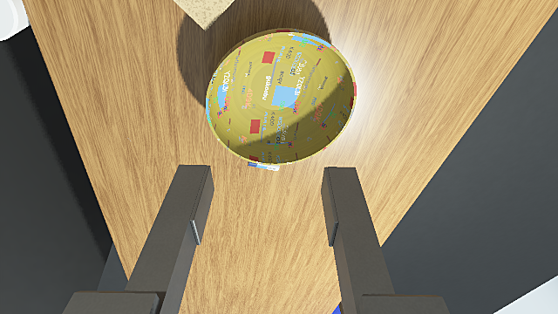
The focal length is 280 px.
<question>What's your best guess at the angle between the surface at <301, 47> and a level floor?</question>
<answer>About 33°.</answer>
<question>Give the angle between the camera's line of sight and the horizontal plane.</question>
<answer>About 47°.</answer>
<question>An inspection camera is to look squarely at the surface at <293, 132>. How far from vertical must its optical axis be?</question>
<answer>About 36°.</answer>
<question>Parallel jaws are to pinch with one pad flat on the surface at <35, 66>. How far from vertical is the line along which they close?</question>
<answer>About 90°.</answer>
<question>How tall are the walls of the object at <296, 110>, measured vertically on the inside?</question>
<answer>About 2.8 inches.</answer>
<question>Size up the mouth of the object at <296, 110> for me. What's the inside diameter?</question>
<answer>About 8.6 inches.</answer>
